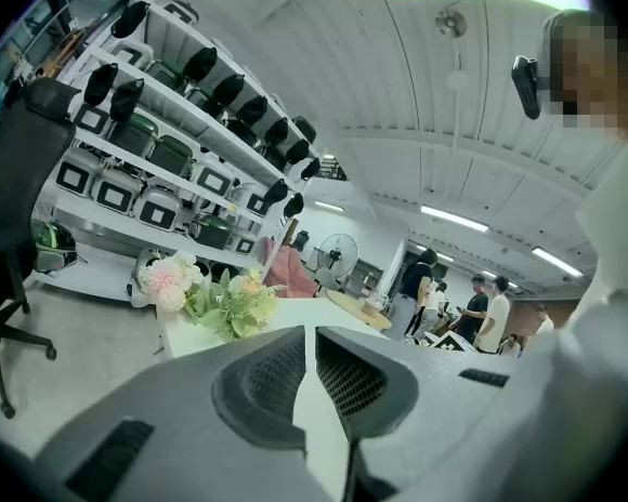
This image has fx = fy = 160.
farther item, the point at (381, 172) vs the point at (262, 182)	point at (381, 172)
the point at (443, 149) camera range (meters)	1.4
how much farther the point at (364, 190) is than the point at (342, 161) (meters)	0.9
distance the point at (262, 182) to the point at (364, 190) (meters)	2.6
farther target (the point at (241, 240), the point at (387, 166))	point at (387, 166)
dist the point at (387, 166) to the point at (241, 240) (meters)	2.7
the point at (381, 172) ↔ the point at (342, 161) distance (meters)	0.8
